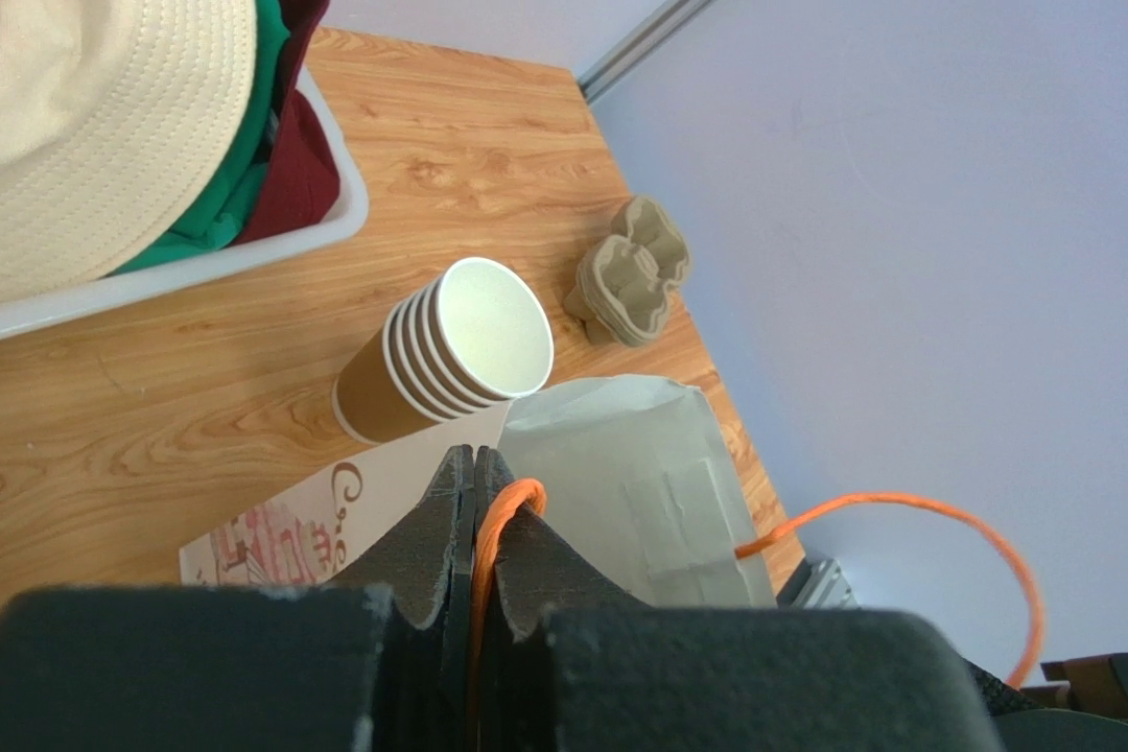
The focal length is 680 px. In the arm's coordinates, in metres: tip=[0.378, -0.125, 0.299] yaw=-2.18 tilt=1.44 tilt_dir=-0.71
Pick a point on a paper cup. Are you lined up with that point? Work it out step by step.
Paper cup: at (493, 343)
Where the gripper would land, going straight down: (132, 640)
Error right in the picture ≈ 0.124 m
Error up in the picture ≈ 0.161 m
Picture right, in the arm's axes = (cos(yaw), sin(yaw)) = (cos(-2.18), sin(-2.18)) = (-0.572, -0.820)
Picture up, in the arm's axes = (-sin(yaw), cos(yaw)) = (0.820, -0.572)
Move = error right × picture right + error up × picture up = 0.124 × (-0.572, -0.820) + 0.161 × (0.820, -0.572) = (0.061, -0.194) m
Goal = tip + move = (0.378, -0.125) + (0.061, -0.194) = (0.439, -0.319) m
Distance to move = √(0.061² + (-0.194)²) = 0.203 m
Lined up (within 0.02 m)? 0.203 ≥ 0.02, so no
